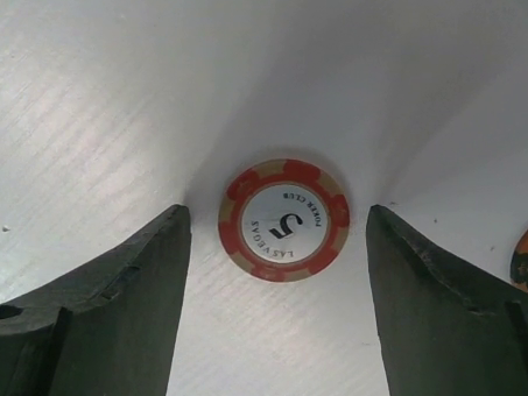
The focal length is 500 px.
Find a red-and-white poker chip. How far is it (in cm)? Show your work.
Position in the image: (284, 203)
Opposite edges: (219, 220), (349, 220)
Span in pixels = 349 - 219 = 130 px
True span ≈ 4.0 cm
Depth = focal length * true span / span in pixels = 500 * 4.0 / 130 = 15.4 cm
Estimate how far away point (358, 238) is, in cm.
15.8
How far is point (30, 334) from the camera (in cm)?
5.7
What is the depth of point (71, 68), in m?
0.138
